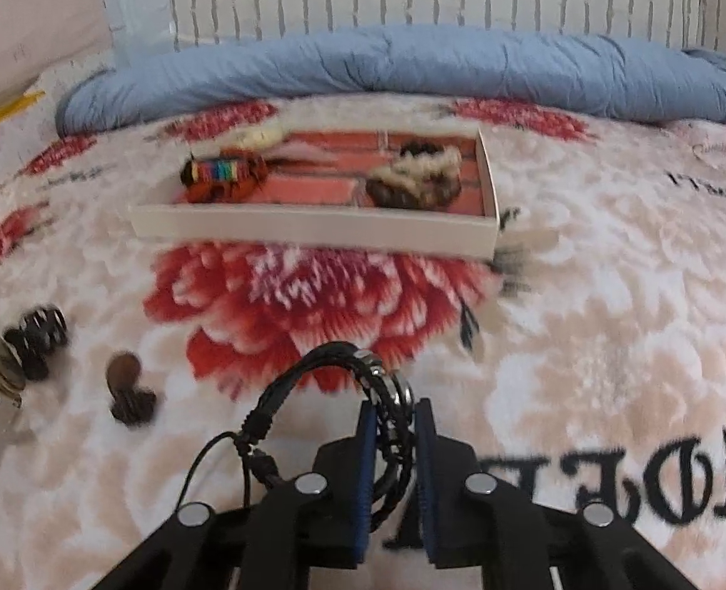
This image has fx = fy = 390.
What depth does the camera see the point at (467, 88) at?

About 695 mm.

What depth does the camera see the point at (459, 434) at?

About 172 mm.

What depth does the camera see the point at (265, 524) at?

About 62 mm.

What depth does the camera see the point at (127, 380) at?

About 200 mm.

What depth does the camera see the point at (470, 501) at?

About 69 mm.

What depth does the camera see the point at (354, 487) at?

About 76 mm.

